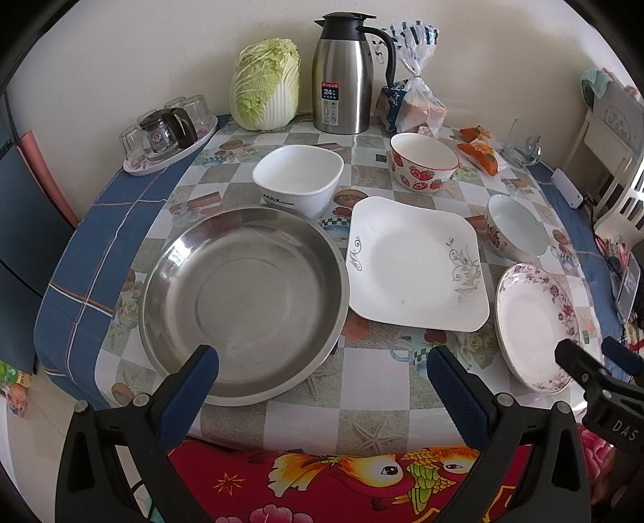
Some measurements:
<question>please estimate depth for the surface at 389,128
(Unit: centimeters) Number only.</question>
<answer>44</answer>
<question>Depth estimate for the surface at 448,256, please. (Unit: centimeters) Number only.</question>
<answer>29</answer>
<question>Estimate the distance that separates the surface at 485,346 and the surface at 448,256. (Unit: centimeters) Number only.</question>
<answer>12</answer>
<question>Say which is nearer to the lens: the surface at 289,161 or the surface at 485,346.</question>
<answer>surface at 485,346</answer>
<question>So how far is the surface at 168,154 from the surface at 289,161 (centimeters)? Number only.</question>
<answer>33</answer>
